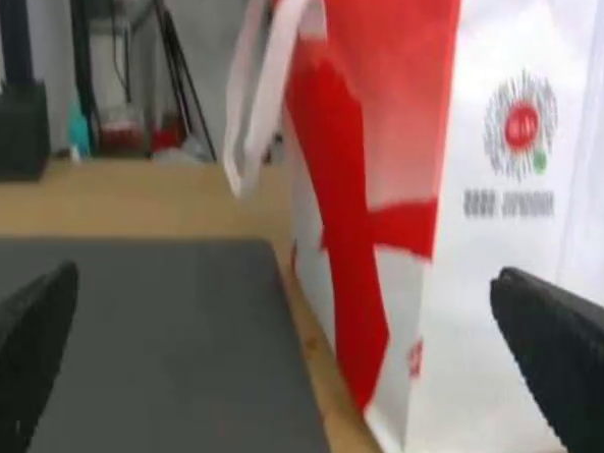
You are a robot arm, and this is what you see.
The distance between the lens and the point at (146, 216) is 66.6 cm.
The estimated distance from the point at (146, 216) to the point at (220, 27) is 245.0 cm.
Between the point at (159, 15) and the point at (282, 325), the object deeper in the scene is the point at (159, 15).
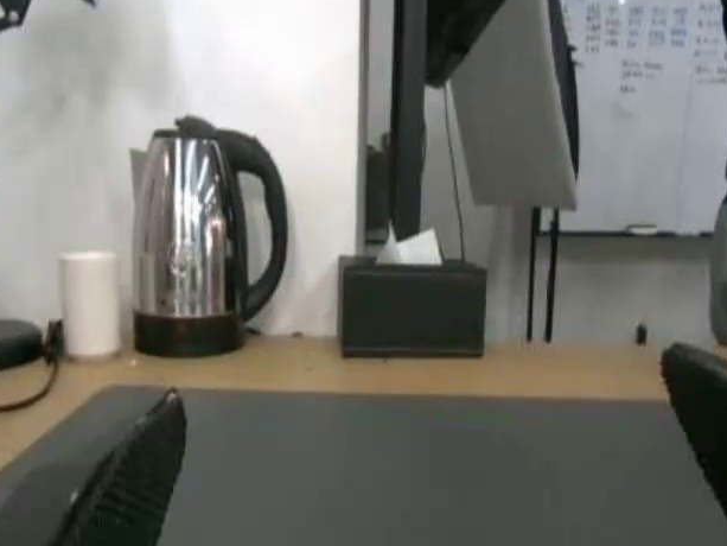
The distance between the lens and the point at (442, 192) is 294.7 cm.
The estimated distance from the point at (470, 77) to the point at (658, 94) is 115.6 cm.
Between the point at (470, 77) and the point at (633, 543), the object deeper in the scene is the point at (470, 77).
